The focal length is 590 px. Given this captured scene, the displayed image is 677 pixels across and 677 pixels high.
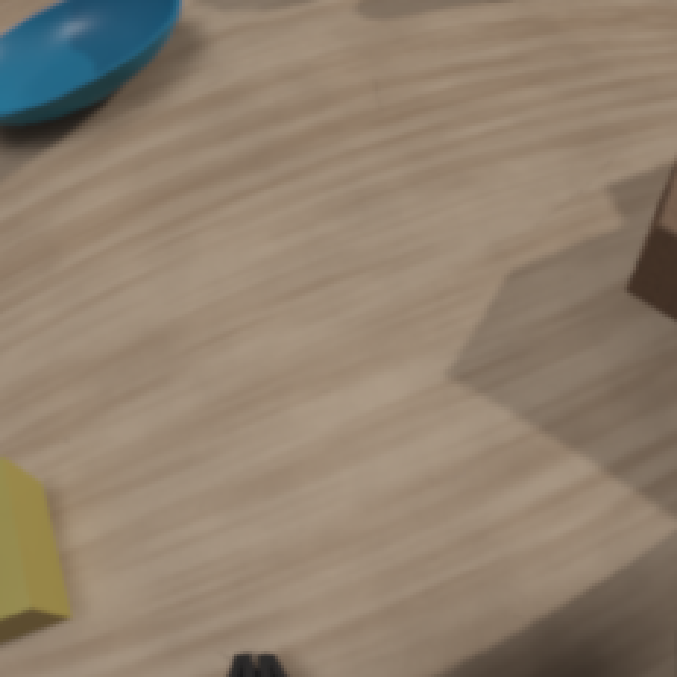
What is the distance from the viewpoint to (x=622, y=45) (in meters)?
0.237

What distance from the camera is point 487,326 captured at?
0.520 ft

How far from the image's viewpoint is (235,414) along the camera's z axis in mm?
149

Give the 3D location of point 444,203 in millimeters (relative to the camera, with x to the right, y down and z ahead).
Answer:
(34, -43, 184)

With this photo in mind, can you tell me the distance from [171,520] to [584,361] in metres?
0.116

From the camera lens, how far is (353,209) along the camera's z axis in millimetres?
185

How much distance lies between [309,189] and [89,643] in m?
0.150

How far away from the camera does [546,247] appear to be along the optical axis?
6.79 inches

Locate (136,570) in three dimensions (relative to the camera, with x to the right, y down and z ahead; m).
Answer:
(-0.048, 0.055, 0.128)

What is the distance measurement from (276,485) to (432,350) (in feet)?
0.177

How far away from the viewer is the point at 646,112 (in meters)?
0.209

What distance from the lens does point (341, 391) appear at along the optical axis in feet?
0.495

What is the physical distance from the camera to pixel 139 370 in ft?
0.522
